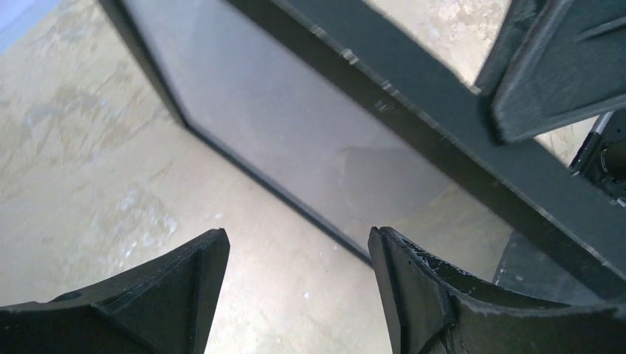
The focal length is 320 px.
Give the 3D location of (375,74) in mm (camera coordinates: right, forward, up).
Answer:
(18, 100, 33)

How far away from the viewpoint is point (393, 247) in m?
0.12

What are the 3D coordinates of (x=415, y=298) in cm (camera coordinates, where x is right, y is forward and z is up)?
(3.0, 9.7, -3.6)

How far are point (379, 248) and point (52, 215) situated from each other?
0.41 metres

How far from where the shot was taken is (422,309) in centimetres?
9.0

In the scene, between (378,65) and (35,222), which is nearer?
(378,65)

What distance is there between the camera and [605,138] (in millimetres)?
484

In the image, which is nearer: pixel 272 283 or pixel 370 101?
pixel 370 101

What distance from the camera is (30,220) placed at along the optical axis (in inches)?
14.33

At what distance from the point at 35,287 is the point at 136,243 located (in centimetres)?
11.5

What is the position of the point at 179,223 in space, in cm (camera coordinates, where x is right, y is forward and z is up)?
(-17.1, 39.1, -5.3)

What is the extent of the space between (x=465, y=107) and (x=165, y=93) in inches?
11.87

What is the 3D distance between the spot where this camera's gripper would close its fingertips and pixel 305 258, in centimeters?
27.4

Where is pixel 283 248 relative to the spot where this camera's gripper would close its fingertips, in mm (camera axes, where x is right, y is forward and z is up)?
(-37, 260, -63)

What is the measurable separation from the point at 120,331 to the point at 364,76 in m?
0.09

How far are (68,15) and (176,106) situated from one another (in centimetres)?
20.3

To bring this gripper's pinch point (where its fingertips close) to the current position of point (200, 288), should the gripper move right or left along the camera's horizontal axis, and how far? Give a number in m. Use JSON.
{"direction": "left", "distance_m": 0.033}

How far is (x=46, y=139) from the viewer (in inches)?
14.78

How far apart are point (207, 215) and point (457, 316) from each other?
1.213 feet

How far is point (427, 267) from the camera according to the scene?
9.4 cm

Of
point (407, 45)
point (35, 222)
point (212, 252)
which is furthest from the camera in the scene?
point (35, 222)

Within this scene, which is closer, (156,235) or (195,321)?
(195,321)

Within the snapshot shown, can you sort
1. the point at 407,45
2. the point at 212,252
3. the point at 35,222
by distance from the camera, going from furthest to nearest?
the point at 35,222
the point at 212,252
the point at 407,45

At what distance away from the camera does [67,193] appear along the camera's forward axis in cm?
37.3

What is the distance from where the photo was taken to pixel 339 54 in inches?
3.91

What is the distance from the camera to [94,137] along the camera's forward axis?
1.263ft

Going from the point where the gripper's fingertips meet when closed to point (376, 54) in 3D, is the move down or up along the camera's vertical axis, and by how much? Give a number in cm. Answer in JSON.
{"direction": "up", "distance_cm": 6.4}
